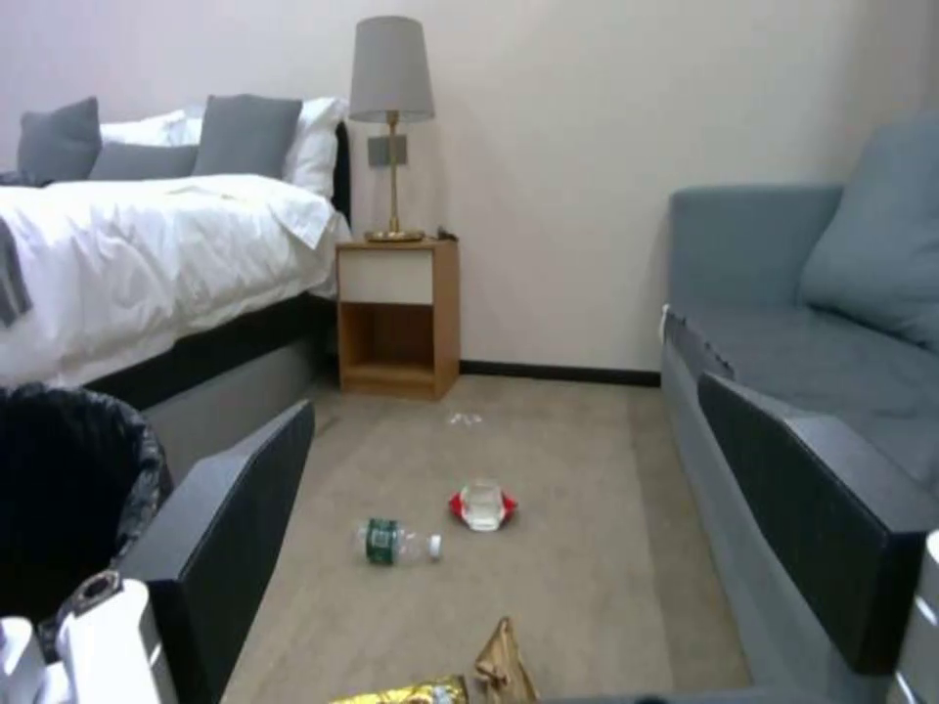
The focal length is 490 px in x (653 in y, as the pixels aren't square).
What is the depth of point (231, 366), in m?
1.385
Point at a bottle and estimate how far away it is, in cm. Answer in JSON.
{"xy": [386, 544], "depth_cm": 94.5}
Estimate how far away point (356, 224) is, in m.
2.098
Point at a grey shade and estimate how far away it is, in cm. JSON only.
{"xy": [389, 65], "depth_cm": 164.4}
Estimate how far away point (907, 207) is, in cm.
112.5
